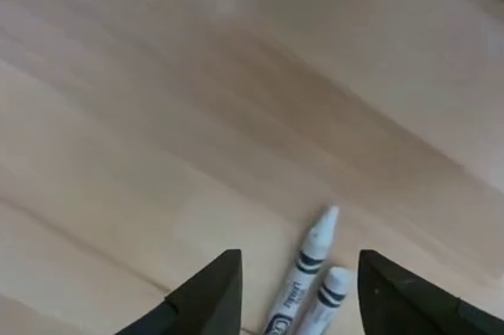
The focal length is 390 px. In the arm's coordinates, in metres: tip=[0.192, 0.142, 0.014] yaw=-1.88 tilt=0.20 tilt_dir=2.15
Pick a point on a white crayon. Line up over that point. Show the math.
White crayon: at (317, 244)
Spot straight below the gripper: (311, 231)
Offset right in the image ≈ 0.002 m
Offset up in the image ≈ -0.005 m
Image right, in the arm's axes = (cos(yaw), sin(yaw)) = (cos(-1.88), sin(-1.88)) = (-0.304, -0.953)
Image up, in the arm's axes = (-sin(yaw), cos(yaw)) = (0.953, -0.304)
Move = offset right × image right + offset up × image up = 0.002 × (-0.304, -0.953) + (-0.005) × (0.953, -0.304) = (-0.005, 0.000) m
Goal = tip + move = (0.192, 0.142) + (-0.005, 0.000) = (0.187, 0.142) m
Distance to move = √((-0.005)² + 0.000²) = 0.005 m
Already lined up (within 0.02 m)? 0.005 < 0.02, so yes
